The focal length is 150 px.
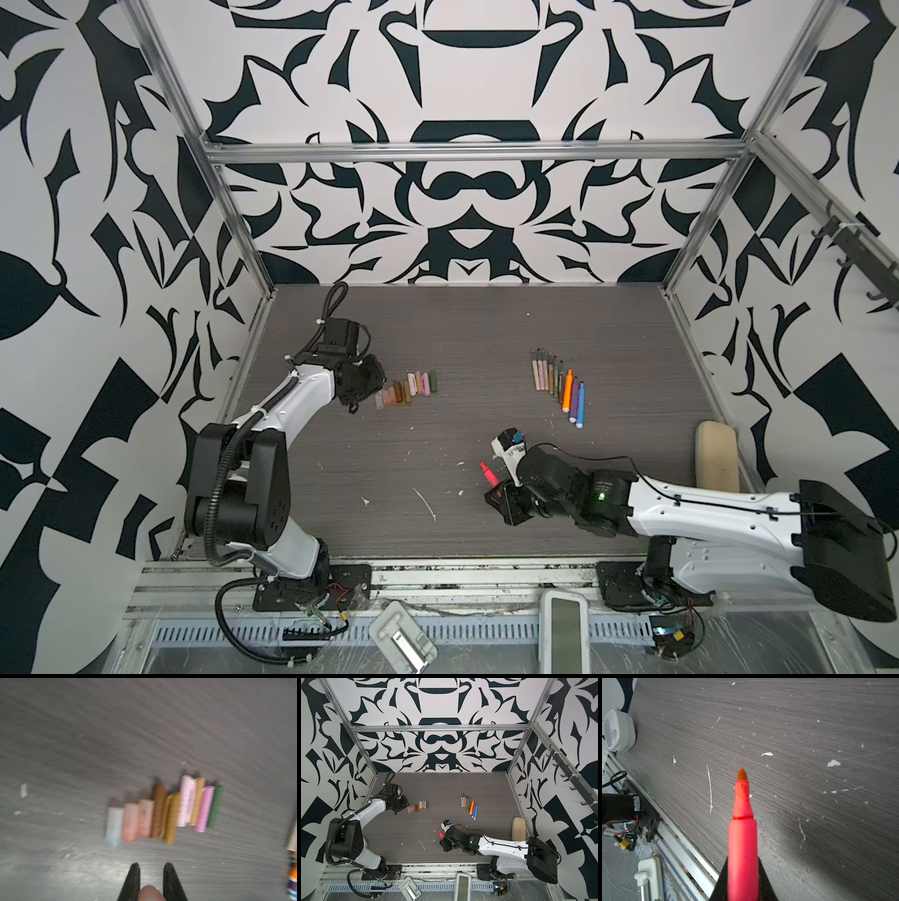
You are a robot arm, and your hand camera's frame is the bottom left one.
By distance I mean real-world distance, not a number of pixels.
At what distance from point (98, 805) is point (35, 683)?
0.108 metres

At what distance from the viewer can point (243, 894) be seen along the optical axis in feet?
0.936

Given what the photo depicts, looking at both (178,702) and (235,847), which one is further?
(235,847)

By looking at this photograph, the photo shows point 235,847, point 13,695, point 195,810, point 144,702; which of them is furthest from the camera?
point 235,847

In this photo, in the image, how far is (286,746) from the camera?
0.920ft

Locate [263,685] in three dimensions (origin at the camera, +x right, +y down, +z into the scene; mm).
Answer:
(181, -152, 234)

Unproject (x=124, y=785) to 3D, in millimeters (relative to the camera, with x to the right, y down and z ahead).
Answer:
(-25, -4, 165)

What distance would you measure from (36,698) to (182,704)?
0.145 m

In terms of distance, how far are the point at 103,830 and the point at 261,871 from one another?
1.054ft

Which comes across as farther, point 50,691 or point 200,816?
point 200,816

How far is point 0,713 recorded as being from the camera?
118 mm

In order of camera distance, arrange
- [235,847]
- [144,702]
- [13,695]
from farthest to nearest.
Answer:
[235,847] > [144,702] > [13,695]

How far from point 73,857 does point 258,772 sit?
0.968 feet

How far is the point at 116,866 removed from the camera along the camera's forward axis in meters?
0.174

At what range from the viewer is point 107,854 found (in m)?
0.168

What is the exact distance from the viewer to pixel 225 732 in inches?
8.42

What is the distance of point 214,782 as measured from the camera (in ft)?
0.714

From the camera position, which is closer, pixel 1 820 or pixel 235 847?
pixel 1 820

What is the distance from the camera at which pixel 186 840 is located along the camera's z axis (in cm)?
21.0

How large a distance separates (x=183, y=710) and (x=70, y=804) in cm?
15.8

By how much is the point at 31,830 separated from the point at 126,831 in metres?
0.084

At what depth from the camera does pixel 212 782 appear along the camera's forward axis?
215mm

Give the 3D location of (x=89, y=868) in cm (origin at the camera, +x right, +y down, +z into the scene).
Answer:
(-6.1, 7.6, 16.2)
